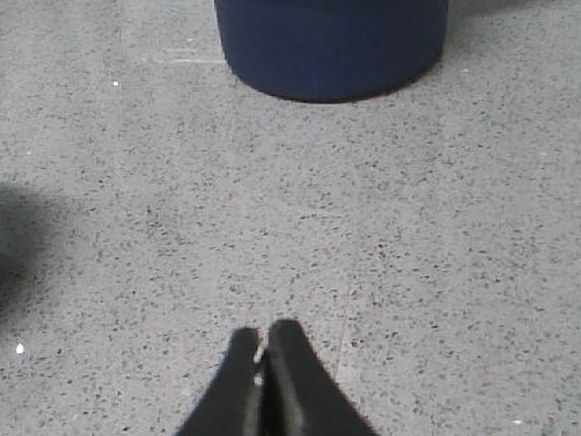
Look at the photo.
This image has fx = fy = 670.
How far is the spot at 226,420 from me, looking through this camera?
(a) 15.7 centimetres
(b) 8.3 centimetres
b
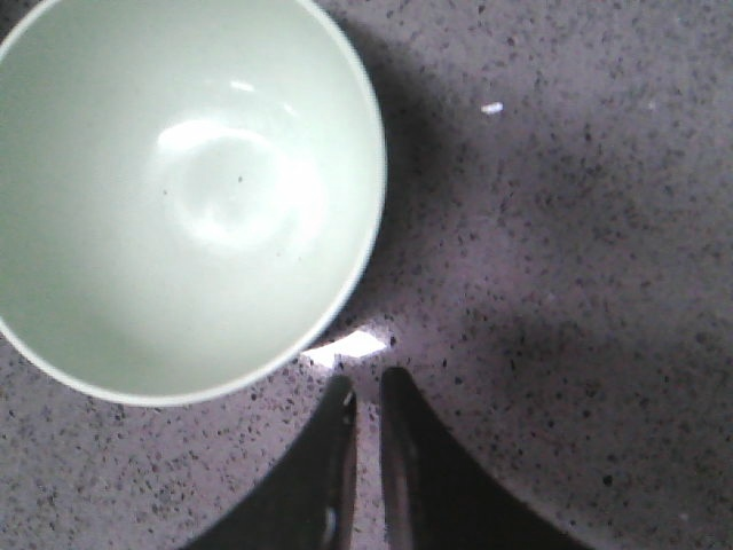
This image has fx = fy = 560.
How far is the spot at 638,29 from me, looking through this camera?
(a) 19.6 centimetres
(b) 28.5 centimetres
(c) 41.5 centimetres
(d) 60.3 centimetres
a
